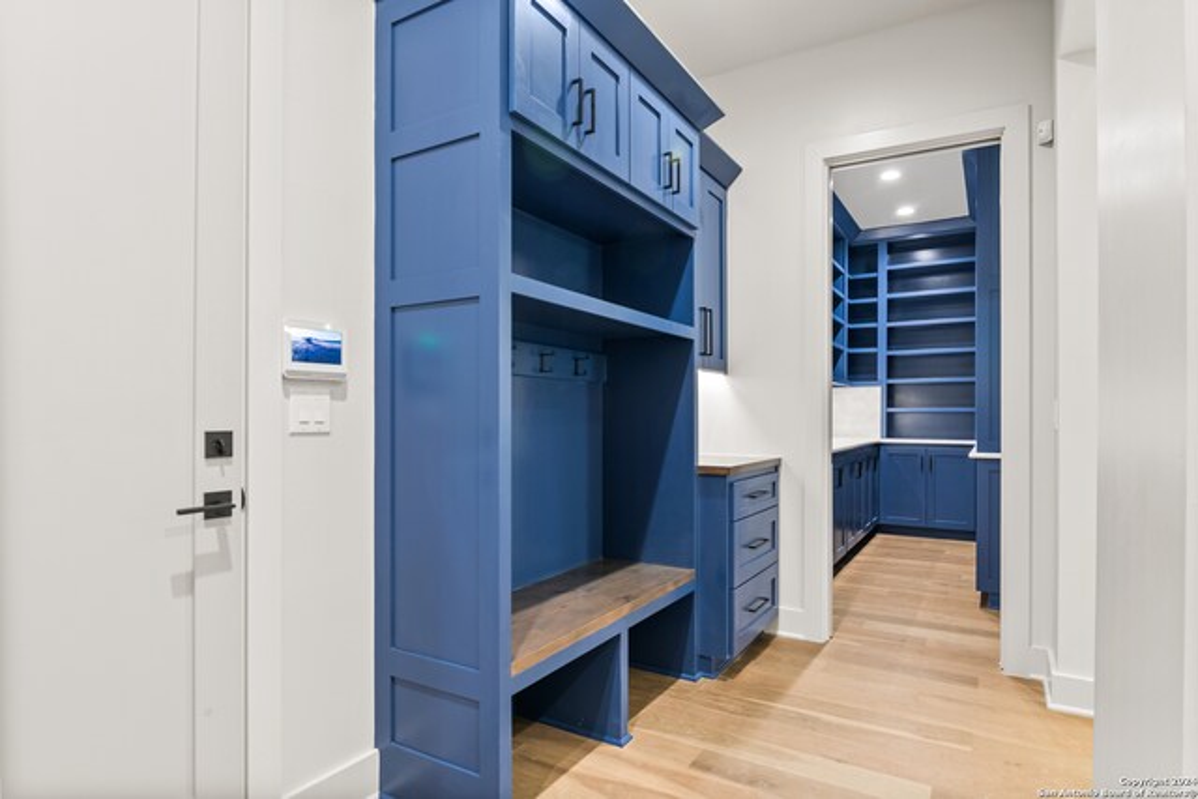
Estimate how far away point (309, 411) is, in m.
1.736
